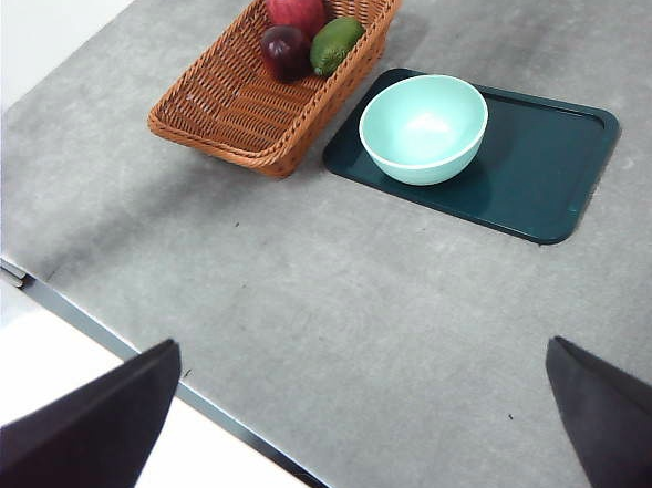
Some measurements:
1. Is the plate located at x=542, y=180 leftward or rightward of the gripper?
right
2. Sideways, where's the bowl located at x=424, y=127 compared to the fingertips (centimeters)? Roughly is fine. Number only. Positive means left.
-6
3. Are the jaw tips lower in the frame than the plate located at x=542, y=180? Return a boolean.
true
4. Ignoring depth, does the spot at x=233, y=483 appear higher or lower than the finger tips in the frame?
lower
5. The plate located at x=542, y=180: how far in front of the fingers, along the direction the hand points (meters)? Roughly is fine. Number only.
0.35
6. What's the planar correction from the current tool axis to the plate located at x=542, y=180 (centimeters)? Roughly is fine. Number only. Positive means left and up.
-17, -5
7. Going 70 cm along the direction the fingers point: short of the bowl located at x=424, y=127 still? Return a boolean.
false
